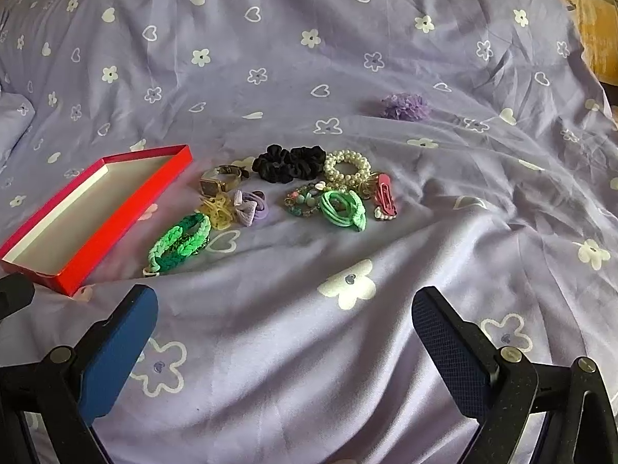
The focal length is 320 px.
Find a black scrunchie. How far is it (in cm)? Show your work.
Position in the image: (280, 165)
Edges: (253, 162), (323, 165)
Apparent span = √((323 − 253)² + (165 − 162)²) = 70 px
Real span ≈ 8.6 cm
Depth = focal length × real span ÷ apparent span = 320 × 8.6 ÷ 70 = 39.3 cm
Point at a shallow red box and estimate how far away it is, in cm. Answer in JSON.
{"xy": [76, 228], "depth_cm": 37.9}
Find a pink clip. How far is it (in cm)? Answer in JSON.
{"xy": [385, 212], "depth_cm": 29.1}
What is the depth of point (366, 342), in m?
0.18
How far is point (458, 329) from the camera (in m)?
0.08
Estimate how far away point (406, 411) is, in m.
0.14
